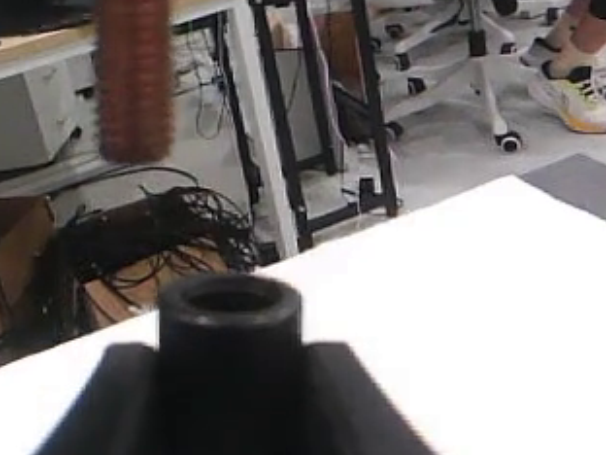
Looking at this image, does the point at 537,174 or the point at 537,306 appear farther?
the point at 537,174

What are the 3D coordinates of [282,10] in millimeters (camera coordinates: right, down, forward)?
(-56, -606, 2622)

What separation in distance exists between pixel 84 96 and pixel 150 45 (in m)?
3.602

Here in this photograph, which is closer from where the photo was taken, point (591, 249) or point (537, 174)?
point (591, 249)

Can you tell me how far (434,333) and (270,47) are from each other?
1650 mm

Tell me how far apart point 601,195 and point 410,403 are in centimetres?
31.1

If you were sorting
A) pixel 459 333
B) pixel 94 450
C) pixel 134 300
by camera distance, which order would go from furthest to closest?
pixel 134 300
pixel 459 333
pixel 94 450

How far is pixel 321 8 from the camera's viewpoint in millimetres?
2706

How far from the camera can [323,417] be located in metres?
0.100

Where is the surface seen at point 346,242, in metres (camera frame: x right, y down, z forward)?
(0.039, 0.013, 0.853)

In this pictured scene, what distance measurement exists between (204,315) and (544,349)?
0.590 m

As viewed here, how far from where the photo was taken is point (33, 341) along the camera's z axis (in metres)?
2.197

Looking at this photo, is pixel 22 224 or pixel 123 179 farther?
pixel 123 179

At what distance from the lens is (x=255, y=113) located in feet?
6.802

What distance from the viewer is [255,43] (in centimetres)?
199.6

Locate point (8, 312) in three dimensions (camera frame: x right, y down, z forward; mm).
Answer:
(-686, 198, 2192)

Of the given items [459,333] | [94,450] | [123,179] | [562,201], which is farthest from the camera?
[123,179]

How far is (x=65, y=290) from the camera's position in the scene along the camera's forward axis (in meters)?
2.177

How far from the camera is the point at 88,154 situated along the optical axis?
3.289 m

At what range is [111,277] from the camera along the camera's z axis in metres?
2.151

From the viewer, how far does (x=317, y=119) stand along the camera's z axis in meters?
2.730

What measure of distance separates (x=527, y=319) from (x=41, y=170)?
9.115 feet

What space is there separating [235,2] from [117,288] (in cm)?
68.6
